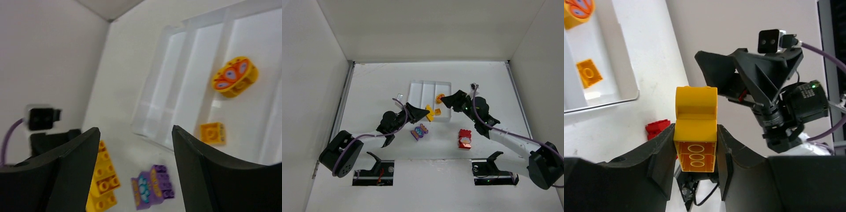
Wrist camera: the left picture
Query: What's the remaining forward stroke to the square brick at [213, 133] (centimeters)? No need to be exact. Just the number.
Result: 6
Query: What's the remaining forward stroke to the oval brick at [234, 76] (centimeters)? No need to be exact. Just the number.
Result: 12
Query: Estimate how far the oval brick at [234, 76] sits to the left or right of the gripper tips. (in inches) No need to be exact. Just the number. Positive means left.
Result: -6
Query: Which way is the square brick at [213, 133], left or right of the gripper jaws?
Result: right
